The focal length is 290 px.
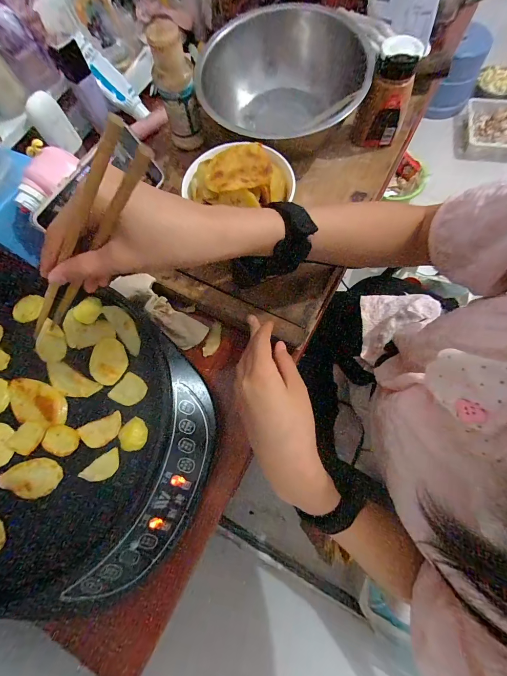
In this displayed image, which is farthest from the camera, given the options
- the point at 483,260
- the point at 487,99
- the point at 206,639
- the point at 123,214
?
the point at 487,99

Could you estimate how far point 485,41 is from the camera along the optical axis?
1.30m

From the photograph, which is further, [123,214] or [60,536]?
[60,536]

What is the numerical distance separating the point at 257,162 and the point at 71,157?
0.777ft

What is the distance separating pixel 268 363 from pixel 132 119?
19.22 inches

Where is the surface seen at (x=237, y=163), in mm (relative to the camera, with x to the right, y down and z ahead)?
(-17, -180, 301)

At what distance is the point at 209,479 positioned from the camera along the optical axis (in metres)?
0.30

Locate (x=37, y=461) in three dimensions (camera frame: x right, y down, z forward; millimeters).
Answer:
(-220, 126, 298)

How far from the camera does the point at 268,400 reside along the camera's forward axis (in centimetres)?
26.1

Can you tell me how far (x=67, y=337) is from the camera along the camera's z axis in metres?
0.34

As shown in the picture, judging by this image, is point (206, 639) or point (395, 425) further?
point (206, 639)

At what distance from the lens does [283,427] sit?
25.0 centimetres

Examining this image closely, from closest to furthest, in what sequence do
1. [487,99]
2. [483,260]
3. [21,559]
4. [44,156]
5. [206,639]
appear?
1. [483,260]
2. [21,559]
3. [44,156]
4. [206,639]
5. [487,99]

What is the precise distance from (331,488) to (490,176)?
1.91 m

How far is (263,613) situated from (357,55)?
100.7cm

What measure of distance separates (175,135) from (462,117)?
5.741 feet

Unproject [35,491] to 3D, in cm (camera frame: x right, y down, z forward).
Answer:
(-21.7, 15.3, 29.0)

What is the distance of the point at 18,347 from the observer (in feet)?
1.12

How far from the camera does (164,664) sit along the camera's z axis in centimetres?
40.2

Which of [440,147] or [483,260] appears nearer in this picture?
[483,260]

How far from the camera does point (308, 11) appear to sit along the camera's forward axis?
38.4 cm

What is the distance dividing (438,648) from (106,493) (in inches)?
11.97

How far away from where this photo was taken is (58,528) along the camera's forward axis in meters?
0.28
